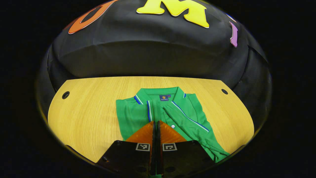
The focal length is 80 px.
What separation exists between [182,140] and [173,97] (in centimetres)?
18.2

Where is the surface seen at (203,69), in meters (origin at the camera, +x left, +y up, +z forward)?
(-0.249, 0.130, 0.372)

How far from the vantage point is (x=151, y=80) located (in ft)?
1.033

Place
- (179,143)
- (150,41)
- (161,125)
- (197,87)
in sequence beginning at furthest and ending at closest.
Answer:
(197,87) > (150,41) > (161,125) > (179,143)

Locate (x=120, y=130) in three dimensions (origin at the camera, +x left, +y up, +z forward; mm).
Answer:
(83, -101, 142)

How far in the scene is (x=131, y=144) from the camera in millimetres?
61

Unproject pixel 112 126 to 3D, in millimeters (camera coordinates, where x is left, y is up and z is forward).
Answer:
(106, -95, 143)

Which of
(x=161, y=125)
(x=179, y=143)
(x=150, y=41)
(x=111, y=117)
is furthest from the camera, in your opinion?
(x=150, y=41)

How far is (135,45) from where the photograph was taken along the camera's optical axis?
24.0 cm

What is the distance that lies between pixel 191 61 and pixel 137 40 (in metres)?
0.257

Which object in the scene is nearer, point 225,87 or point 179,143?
point 179,143

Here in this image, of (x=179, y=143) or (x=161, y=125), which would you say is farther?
(x=161, y=125)

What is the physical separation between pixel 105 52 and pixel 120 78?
0.489 feet

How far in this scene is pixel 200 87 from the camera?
1.079 ft

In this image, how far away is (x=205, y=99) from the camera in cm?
26.1

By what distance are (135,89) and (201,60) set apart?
34.4 cm

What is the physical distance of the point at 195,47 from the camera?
10.71 inches

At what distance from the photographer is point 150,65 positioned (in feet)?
1.033

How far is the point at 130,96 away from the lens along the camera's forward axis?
232 millimetres

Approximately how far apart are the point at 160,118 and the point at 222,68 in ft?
1.768

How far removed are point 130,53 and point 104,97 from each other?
20.3cm

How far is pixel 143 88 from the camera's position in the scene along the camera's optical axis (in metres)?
0.261
